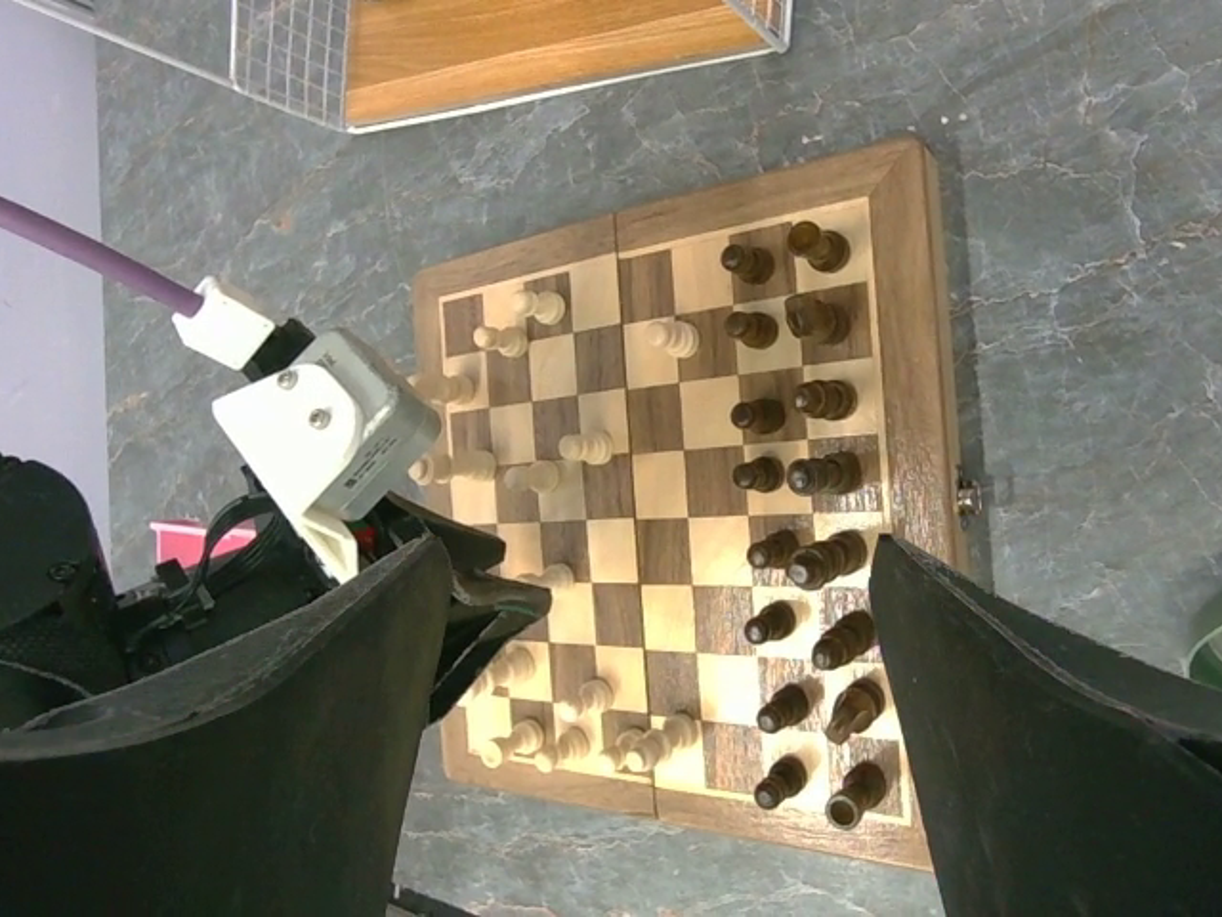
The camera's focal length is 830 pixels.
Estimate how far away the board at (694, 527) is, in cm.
37.7
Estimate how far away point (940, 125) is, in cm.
33.7
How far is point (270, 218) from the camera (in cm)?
57.6
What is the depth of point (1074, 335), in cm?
31.3
